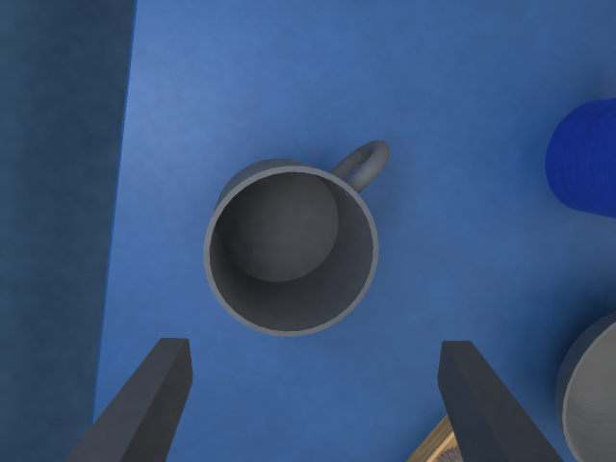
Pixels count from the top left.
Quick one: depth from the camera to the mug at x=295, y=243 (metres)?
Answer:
0.306 m
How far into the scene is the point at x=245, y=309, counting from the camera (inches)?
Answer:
9.4 in
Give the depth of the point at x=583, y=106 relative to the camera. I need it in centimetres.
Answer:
31.6 cm
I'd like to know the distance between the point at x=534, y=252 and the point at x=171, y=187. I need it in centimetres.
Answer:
28.3 cm
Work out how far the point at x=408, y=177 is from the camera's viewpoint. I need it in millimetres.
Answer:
313 mm
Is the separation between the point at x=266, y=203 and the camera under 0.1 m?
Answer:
no
